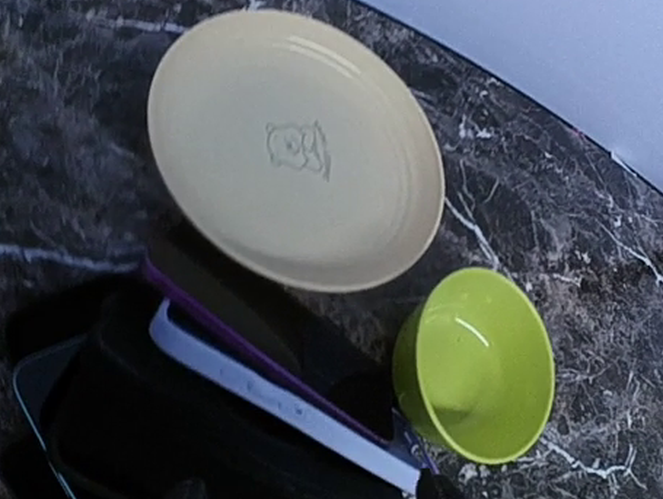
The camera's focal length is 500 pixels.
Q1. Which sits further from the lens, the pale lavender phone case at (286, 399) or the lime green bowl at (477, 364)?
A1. lime green bowl

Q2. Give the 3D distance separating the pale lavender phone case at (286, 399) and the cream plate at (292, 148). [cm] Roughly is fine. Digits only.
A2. 17

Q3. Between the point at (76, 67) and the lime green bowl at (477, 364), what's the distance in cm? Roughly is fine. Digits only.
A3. 32

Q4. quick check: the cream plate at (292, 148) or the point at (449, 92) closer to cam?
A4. cream plate at (292, 148)

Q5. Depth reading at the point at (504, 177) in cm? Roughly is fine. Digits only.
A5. 42

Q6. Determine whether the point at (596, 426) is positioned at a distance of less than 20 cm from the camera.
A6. No.

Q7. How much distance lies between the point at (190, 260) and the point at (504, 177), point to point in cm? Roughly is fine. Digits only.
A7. 30

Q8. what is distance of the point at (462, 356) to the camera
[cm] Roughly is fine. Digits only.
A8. 31

